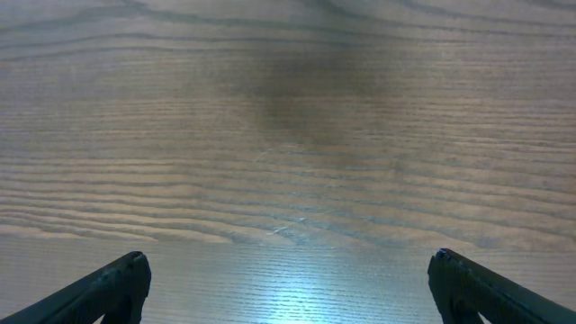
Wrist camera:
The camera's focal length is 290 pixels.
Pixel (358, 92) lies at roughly 28.2 cm from the camera.
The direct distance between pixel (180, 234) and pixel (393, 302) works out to 20.9 cm.
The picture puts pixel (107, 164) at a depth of 29.8 cm.
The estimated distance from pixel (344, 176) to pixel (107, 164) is 24.0 cm.
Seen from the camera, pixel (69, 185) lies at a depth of 30.0 cm.
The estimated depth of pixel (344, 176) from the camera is 27.5 cm.
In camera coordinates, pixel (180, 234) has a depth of 28.4 cm.
